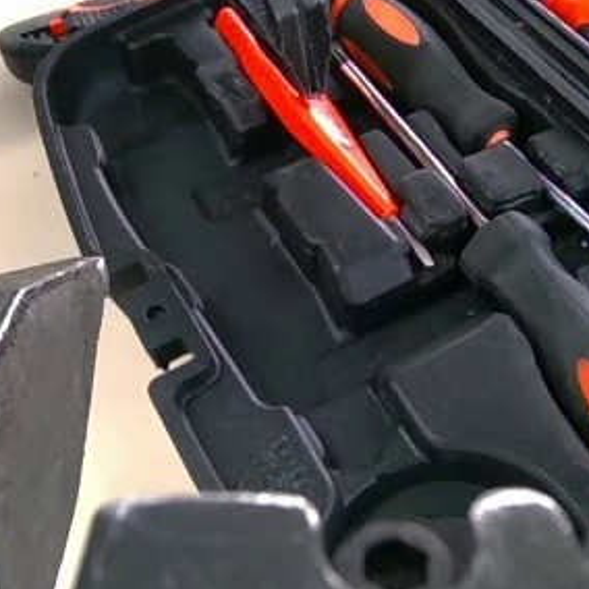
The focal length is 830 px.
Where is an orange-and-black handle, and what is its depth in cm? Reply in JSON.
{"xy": [386, 38], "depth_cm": 24.6}
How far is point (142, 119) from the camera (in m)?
0.258
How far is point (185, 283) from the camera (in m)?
0.209
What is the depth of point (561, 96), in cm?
22.1
